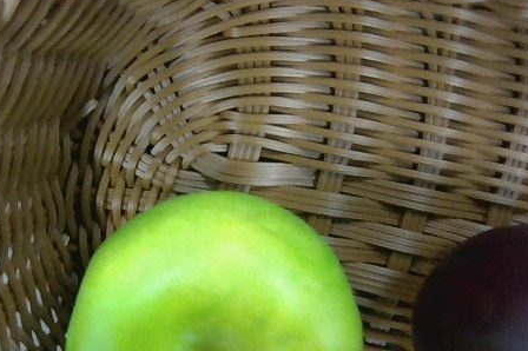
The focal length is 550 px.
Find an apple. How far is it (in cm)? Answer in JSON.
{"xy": [213, 335], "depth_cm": 13.3}
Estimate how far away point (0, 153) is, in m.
0.16
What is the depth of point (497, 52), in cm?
19.2
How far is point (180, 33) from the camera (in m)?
0.19
